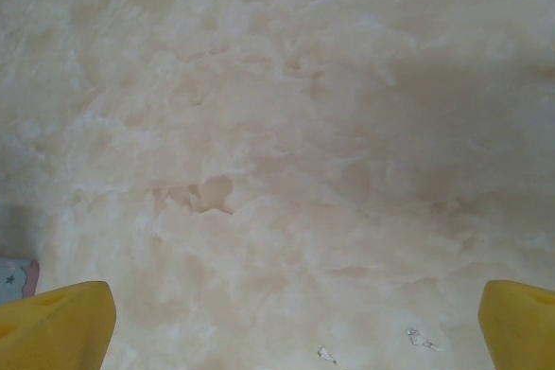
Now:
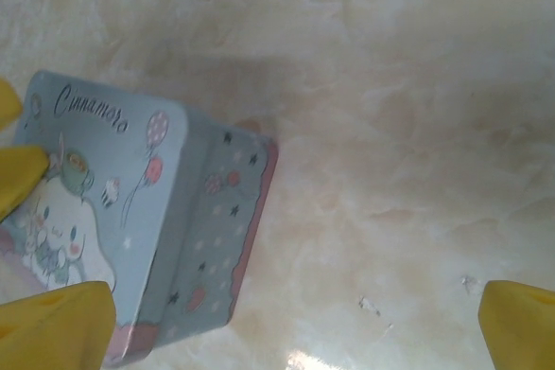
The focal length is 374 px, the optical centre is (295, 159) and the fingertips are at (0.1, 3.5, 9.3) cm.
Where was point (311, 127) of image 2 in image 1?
[279, 187]
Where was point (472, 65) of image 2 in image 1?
[417, 145]
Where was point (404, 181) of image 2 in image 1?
[360, 241]
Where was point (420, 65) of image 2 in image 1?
[375, 141]
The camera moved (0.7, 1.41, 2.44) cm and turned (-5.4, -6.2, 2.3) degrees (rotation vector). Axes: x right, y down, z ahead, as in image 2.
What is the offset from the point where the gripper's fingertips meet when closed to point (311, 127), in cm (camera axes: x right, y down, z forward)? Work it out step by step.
Same point in image 1: (279, 187)
Lens distortion: small
With the camera's turn undone = (279, 187) rotated by (5.4, 6.2, -2.3) degrees = (320, 151)
Disparity in y = 151 - 127 = 24 px
Pixels from centre = 151 - 159 = -8 px
Depth = (focal length · move down - pixels from centre · move ahead) / disparity = (374 · 1.41 - (-8) · 2.44) / 24 = (527.34 - (-19.52)) / 24 = 546.86 / 24 = 22.8 cm
Right of the camera = (x - centre x) · depth / focal length = (311 - 295) · 22.8 / 374 = 1.0 cm
Down from the camera = (y - centre y) · depth / focal length = (127 - 159) · 22.8 / 374 = -2.0 cm
Offset = (right, down, depth) - fingertips = (1.0, -2.0, 22.8) - (0.1, 3.5, 9.3) = (0.9, -5.5, 13.5) cm
Between the fingers? no
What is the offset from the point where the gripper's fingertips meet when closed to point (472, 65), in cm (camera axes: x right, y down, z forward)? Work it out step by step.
Same point in image 1: (417, 145)
Lens distortion: small
With the camera's turn undone = (417, 145) rotated by (5.4, 6.2, -2.3) degrees = (464, 102)
Disparity in y = 102 - 65 = 37 px
Pixels from centre = 102 - 159 = -57 px
Depth = (focal length · move down - pixels from centre · move ahead) / disparity = (374 · 1.41 - (-57) · 2.44) / 37 = (527.34 - (-139.08)) / 37 = 666.42 / 37 = 18.0 cm
Right of the camera = (x - centre x) · depth / focal length = (472 - 295) · 18.0 / 374 = 8.5 cm
Down from the camera = (y - centre y) · depth / focal length = (65 - 159) · 18.0 / 374 = -4.5 cm
Offset = (right, down, depth) - fingertips = (8.5, -4.5, 18.0) - (0.1, 3.5, 9.3) = (8.4, -8.0, 8.7) cm
Between the fingers? no
